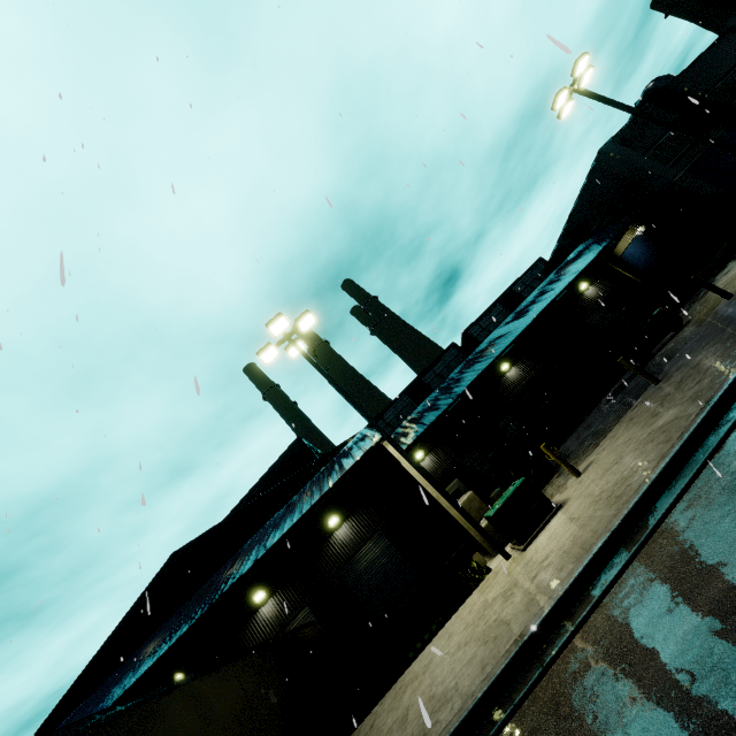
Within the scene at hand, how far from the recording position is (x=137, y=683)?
1242 cm

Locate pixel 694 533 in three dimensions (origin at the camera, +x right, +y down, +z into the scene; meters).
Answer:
(3.95, 2.00, 4.45)

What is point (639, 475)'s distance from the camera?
6461 millimetres

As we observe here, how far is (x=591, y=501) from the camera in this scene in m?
7.56

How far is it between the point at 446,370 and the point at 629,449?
23.4m

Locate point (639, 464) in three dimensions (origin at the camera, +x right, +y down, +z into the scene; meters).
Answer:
(5.10, 1.80, 6.90)

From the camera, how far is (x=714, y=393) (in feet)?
21.0

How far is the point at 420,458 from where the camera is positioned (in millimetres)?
25828

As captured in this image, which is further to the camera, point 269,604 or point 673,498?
point 269,604

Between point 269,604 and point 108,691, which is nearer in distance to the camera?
point 108,691

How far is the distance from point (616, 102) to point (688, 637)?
1966 centimetres

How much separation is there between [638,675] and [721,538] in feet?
5.64

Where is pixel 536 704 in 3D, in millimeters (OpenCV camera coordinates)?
(2039, 4070, 4453)

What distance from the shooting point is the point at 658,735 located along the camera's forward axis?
287 cm

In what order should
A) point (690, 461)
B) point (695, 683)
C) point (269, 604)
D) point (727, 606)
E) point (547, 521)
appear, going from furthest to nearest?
1. point (269, 604)
2. point (547, 521)
3. point (690, 461)
4. point (727, 606)
5. point (695, 683)

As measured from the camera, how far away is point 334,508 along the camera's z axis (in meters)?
19.6

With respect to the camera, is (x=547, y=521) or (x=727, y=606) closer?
(x=727, y=606)

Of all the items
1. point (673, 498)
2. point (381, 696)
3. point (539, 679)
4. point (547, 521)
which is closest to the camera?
point (539, 679)

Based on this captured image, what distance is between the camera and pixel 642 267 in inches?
1129

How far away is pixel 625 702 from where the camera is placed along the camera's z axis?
11.1 feet

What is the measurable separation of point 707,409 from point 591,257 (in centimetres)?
2134

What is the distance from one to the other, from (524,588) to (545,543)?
1442 millimetres

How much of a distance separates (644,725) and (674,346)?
15.0 m
